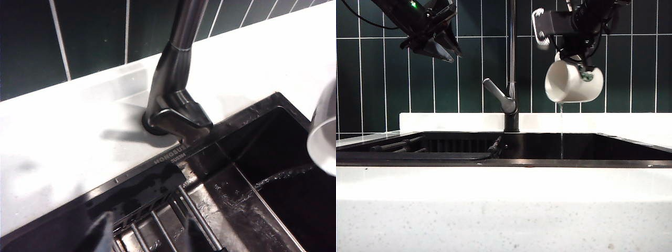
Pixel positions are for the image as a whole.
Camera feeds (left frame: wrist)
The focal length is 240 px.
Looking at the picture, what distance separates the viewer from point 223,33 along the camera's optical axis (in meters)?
0.419

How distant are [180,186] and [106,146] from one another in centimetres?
11.1

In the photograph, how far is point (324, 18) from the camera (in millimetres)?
612

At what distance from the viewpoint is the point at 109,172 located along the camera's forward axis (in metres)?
0.299

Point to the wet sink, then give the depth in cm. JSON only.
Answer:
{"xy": [252, 205], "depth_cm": 52.8}

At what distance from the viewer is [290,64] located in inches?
19.87

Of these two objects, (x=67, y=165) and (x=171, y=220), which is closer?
(x=67, y=165)

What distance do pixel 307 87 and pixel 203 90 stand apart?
8.62 inches

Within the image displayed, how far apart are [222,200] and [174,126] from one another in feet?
1.176

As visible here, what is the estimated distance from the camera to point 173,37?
9.06 inches

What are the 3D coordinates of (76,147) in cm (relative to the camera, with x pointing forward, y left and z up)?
(30.8, 12.3, -2.7)

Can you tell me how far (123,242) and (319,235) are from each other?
37.8cm

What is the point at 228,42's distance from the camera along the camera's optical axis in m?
0.430

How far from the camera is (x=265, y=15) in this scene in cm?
45.8

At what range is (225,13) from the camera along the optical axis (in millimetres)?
380

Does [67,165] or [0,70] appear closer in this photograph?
[0,70]

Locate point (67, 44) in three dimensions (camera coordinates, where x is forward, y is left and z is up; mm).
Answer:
(254, 112, 88)

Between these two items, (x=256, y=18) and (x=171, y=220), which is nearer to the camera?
(x=171, y=220)
